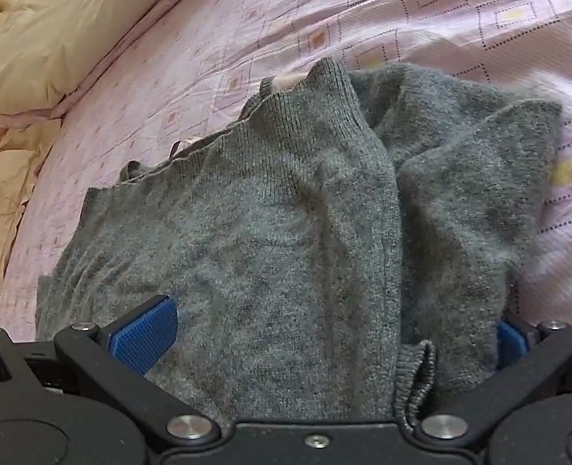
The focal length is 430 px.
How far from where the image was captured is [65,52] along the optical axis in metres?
0.71

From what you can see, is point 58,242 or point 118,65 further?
point 118,65

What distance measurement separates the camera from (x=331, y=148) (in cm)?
19.5

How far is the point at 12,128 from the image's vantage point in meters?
0.90

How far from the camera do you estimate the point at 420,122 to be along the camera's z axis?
0.543 ft

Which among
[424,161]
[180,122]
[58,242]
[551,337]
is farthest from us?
[58,242]

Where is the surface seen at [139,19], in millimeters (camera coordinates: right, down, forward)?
(-247, -343, 623)

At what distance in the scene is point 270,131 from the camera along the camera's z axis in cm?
23.9

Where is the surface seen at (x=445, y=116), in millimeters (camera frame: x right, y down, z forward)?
(63, -46, 160)

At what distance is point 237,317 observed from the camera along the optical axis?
0.18 metres

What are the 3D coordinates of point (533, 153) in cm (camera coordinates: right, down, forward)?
(8.1, -2.5, 12.4)

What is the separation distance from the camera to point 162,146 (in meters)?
0.36

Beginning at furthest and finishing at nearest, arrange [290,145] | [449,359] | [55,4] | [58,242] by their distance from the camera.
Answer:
[55,4], [58,242], [290,145], [449,359]

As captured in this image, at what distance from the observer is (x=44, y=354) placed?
8.3 cm

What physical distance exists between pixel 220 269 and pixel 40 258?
44.8 centimetres

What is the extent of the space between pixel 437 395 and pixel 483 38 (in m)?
0.15

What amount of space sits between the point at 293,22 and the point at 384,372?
0.25m

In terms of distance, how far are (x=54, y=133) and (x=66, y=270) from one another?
601mm

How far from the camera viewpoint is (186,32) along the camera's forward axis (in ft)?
1.55

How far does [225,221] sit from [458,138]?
0.13 metres

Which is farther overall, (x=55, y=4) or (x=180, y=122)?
(x=55, y=4)

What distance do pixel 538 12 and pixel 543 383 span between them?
0.16m

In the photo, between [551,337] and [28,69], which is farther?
[28,69]
